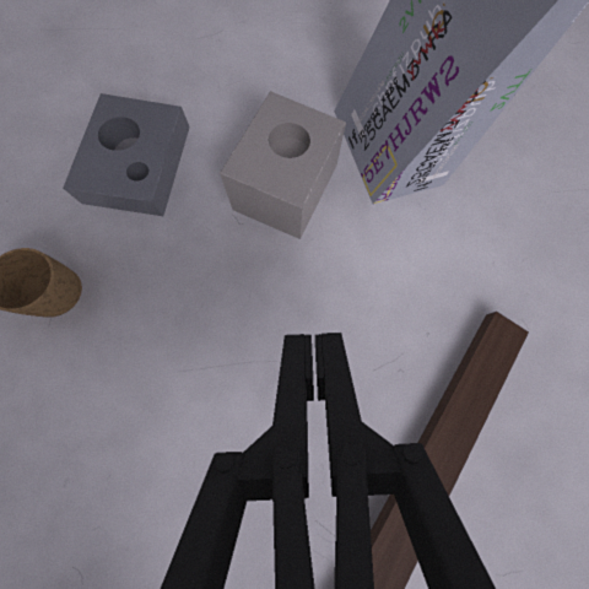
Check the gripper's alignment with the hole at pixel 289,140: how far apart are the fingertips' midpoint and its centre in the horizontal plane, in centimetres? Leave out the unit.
12.2
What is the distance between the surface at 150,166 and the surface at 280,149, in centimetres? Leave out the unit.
8.2
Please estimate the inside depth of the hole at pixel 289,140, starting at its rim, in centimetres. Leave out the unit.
1.1
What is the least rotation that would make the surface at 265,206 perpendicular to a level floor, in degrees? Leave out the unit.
0
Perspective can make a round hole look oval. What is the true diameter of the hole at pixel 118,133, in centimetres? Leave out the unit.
2.6
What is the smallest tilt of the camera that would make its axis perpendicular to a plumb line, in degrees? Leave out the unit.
75
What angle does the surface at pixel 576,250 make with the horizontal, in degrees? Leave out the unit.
0
